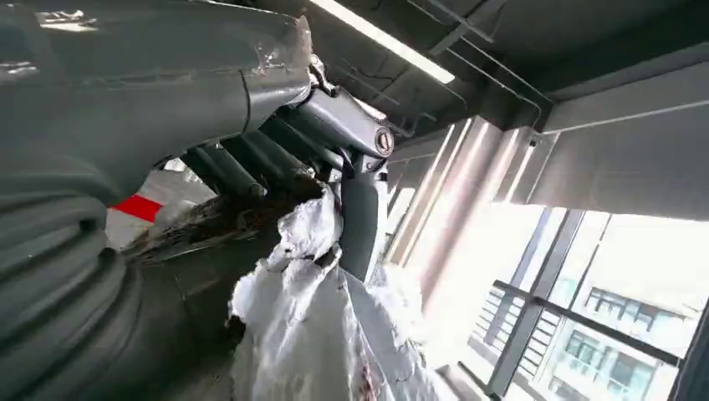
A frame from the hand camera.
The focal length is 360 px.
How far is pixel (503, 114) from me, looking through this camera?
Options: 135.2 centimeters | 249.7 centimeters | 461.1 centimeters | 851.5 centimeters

249.7 centimeters

